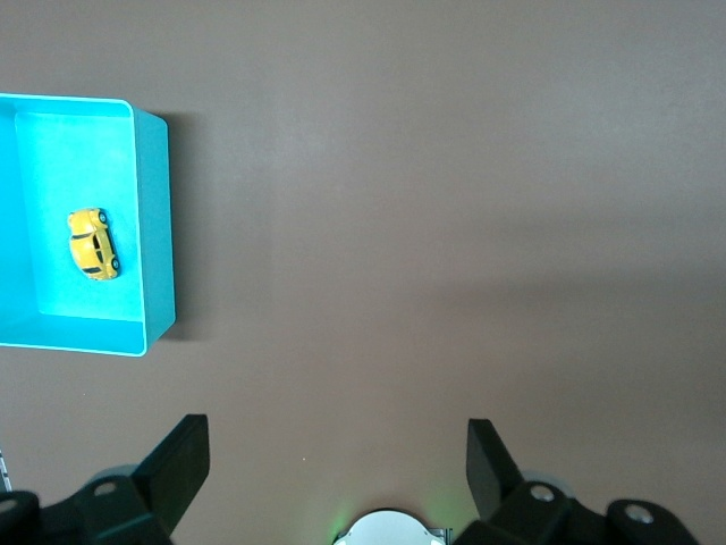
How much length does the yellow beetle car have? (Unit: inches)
Around 4.0 inches long.
